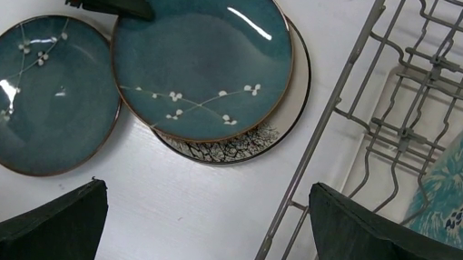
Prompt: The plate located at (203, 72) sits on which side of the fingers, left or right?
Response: left

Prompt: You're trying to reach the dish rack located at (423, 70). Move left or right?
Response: right

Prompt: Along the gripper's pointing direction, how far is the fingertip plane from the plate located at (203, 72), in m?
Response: approx. 0.267m

